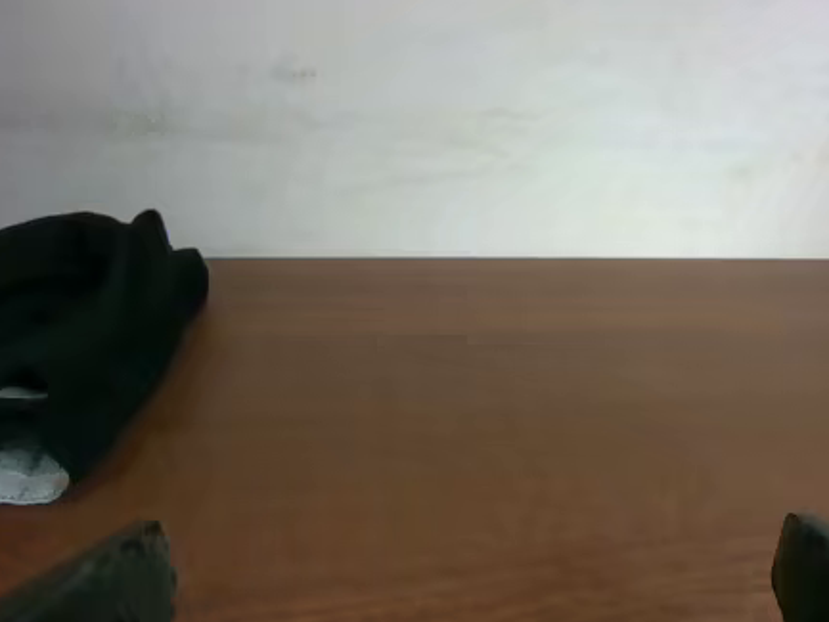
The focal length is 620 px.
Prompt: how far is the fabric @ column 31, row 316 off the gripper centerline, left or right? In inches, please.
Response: 10.1 inches left

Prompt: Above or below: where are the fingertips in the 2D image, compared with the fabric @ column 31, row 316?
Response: below

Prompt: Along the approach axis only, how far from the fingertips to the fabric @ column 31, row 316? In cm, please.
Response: 25.0 centimeters

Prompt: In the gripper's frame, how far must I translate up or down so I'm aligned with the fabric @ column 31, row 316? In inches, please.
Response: 3.0 inches down

